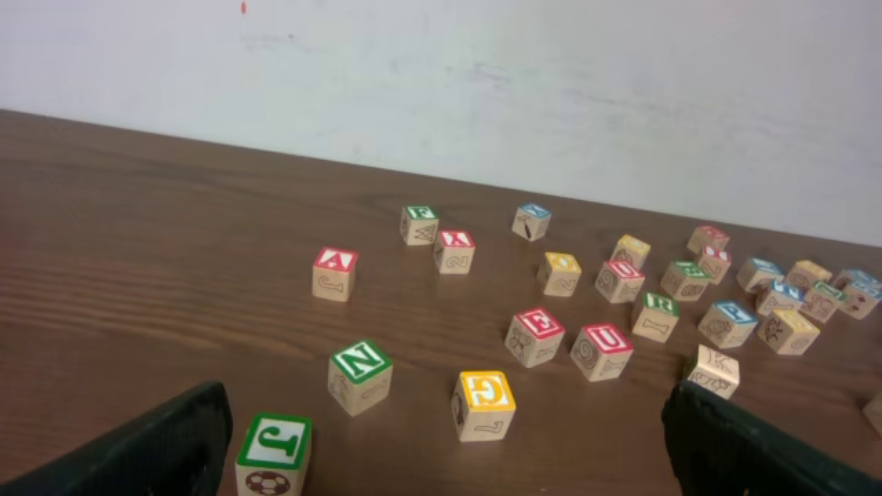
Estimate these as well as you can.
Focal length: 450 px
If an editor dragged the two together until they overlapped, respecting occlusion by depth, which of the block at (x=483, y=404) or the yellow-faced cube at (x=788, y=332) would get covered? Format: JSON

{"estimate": "the yellow-faced cube"}

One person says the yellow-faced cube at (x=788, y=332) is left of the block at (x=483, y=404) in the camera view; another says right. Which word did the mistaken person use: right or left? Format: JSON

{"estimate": "left"}

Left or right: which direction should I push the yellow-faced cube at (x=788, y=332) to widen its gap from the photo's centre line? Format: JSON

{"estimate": "right"}

